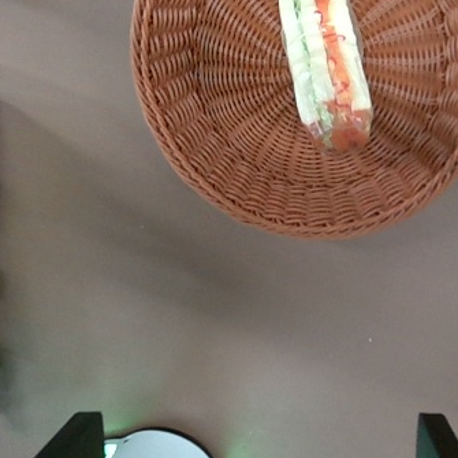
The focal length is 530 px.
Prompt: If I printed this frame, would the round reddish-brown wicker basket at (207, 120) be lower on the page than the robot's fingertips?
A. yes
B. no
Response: B

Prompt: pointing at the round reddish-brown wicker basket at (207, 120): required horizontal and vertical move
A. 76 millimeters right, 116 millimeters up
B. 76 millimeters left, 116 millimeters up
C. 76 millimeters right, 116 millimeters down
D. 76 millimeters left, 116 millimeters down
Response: B

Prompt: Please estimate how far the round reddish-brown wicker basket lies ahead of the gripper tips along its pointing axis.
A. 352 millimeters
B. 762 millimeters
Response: A

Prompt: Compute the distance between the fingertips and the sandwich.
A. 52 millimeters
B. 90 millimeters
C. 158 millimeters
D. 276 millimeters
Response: D

